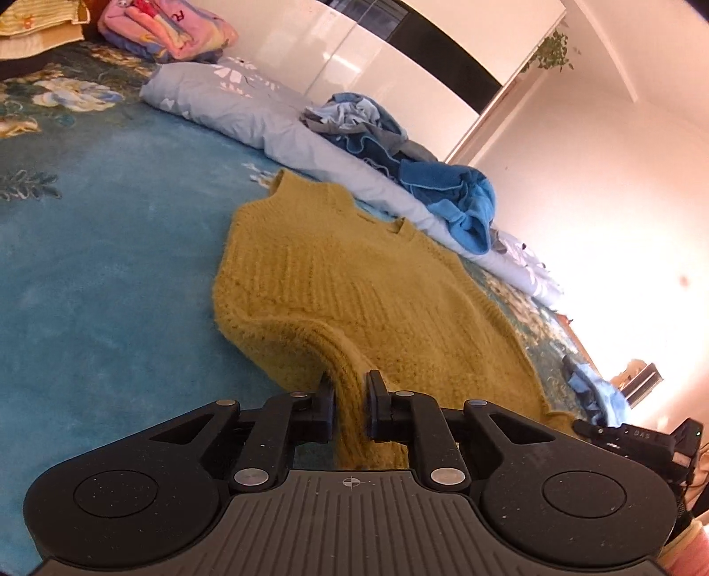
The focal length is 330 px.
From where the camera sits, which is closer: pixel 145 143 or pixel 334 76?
pixel 145 143

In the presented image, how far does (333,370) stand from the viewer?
132 millimetres

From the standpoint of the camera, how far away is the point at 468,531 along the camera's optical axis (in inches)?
1.76

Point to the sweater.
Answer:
(337, 284)

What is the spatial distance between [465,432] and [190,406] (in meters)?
0.145

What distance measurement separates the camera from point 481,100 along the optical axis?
1.776m

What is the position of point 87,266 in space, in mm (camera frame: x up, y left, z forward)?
(26, 182, 175)

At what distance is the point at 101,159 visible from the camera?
0.866 ft

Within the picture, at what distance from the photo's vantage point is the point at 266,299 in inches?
8.91

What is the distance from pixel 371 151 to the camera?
2.330 feet

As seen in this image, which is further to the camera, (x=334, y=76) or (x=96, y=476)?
(x=334, y=76)

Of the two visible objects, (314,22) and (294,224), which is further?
(314,22)

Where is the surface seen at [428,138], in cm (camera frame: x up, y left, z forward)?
(108.3, -50.4, 193.4)

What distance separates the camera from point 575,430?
0.303 meters

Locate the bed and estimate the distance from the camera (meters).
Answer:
[98, 284], 0.173 meters

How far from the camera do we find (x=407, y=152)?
0.737 m

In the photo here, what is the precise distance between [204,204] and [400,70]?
1866mm

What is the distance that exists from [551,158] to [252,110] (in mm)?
3096

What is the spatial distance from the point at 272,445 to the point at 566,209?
302.0 cm
